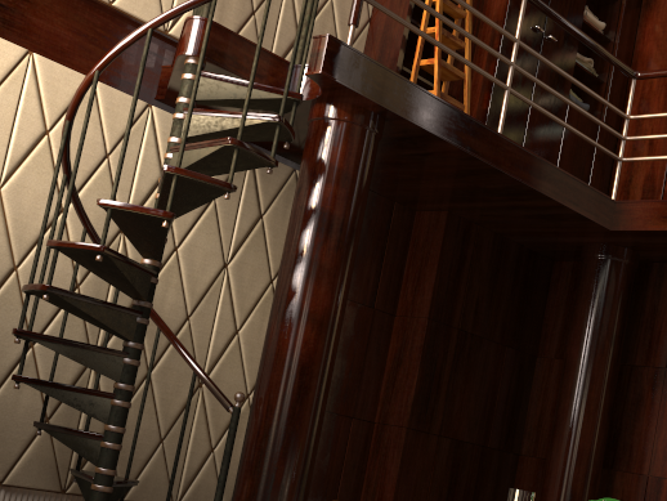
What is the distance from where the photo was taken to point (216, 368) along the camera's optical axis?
18.1ft

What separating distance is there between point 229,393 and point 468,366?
1.55 metres

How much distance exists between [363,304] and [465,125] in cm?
141

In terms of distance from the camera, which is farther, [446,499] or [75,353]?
[446,499]

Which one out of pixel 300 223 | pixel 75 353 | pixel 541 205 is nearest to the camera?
pixel 75 353

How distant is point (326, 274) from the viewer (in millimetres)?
4729

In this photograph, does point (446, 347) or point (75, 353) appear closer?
point (75, 353)

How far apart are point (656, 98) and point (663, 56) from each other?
274 mm

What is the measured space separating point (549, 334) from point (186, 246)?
101 inches

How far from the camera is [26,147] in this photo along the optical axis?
483 cm

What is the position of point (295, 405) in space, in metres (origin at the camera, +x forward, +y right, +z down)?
(4.63, -0.15, 0.63)

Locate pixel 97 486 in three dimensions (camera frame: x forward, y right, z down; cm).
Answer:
(440, -91, 91)

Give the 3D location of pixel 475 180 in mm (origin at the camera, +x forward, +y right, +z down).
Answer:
(5607, 698, -339)

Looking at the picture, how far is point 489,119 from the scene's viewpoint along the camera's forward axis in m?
6.25

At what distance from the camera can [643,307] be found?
648cm

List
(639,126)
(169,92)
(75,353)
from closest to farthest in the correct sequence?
(75,353), (169,92), (639,126)

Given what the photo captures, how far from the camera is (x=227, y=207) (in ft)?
18.3

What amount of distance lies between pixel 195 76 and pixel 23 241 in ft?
3.24

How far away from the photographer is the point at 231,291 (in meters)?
5.59

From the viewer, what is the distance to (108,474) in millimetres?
4411

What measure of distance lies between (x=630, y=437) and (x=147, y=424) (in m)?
2.75

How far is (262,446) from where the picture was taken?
461 centimetres

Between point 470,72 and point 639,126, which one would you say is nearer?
point 470,72
